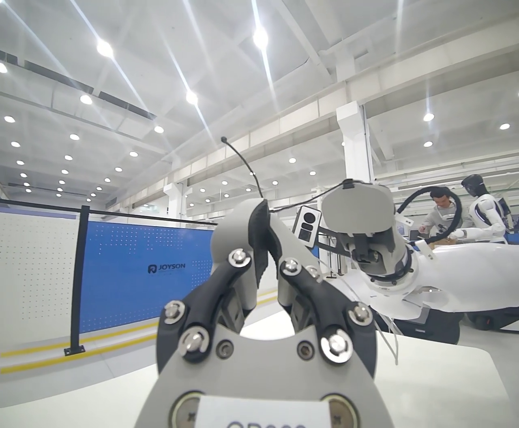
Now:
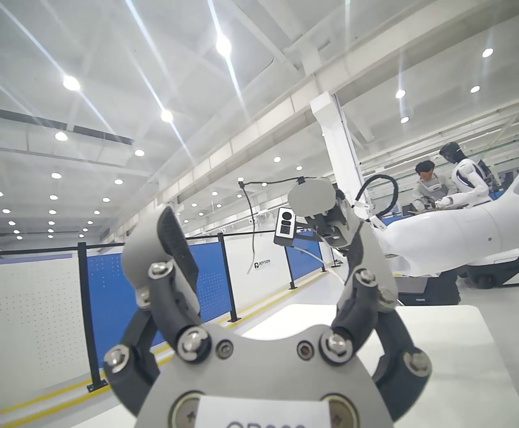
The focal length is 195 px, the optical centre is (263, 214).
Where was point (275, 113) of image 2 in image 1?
[300, 114]
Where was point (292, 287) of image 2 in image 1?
hidden
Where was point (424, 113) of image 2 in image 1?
[449, 141]
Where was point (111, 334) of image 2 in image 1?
[98, 302]
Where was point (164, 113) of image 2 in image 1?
[189, 95]
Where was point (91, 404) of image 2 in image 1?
[66, 368]
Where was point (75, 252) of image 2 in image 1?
[79, 214]
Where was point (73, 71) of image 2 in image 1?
[109, 38]
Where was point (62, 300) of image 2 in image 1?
[56, 259]
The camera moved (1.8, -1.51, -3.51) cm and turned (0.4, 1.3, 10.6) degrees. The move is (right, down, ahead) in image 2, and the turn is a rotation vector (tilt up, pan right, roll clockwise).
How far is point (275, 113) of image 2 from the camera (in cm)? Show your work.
Same point in image 1: (300, 114)
Lens distortion: small
Without the rotation = (300, 114) rotated by (-0.4, -1.3, -10.6) degrees = (277, 111)
Parallax in x = 277 - 275 = 2 px, too small to triangulate
Depth by eye ≈ 415.6 cm
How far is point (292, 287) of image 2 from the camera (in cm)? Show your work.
Same point in image 1: hidden, so can't triangulate
Depth by eye ≈ 356.7 cm
